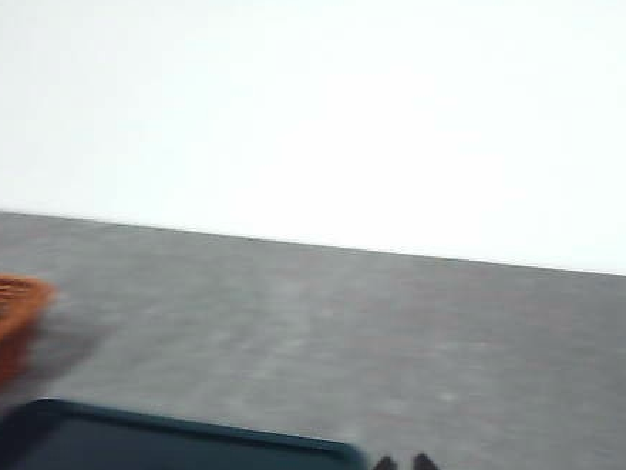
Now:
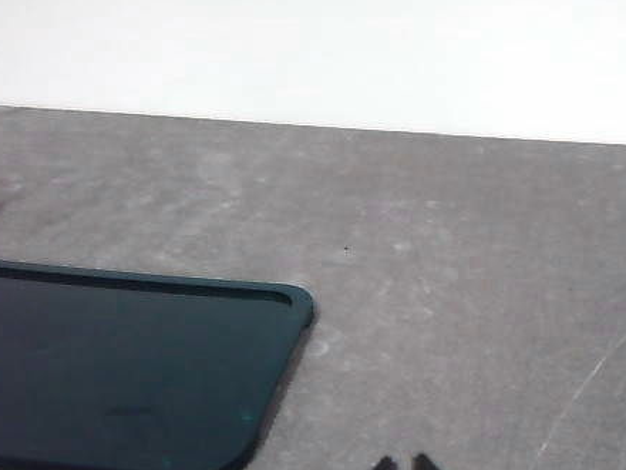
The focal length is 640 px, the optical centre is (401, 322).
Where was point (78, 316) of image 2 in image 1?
[165, 468]
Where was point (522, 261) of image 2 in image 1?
[558, 419]
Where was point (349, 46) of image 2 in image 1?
[409, 185]
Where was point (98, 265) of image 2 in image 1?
[182, 410]
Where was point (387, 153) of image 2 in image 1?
[440, 284]
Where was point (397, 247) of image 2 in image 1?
[444, 397]
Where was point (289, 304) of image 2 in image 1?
[340, 461]
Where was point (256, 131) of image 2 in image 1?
[322, 257]
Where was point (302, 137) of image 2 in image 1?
[363, 264]
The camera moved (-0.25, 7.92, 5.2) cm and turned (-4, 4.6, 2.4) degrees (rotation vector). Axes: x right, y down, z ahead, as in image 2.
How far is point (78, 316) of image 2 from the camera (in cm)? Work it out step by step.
Match in image 1: (165, 468)
Lens distortion: small
With the camera's turn undone = (165, 468) rotated by (4, -4.6, -2.4) degrees = (114, 437)
Parallax in y = 437 - 316 = 121 px
Pixels from centre = 437 - 322 = 115 px
Depth = (focal length * move down - pixels from centre * move ahead) / parallax = (640 * 7.92 - 115 * 5.2) / 121 = (5068.8 - 598) / 121 = 4470.8 / 121 = 36.9 cm
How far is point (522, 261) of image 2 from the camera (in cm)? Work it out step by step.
Match in image 1: (558, 419)
Lens distortion: small
With the camera's turn undone = (558, 419) rotated by (4, -4.6, -2.4) degrees = (506, 367)
Parallax in y = 367 - 261 = 106 px
Pixels from centre = 367 - 322 = 45 px
Depth = (focal length * move down - pixels from centre * move ahead) / parallax = (640 * 7.92 - 45 * 5.2) / 106 = (5068.8 - 234) / 106 = 4834.8 / 106 = 45.6 cm
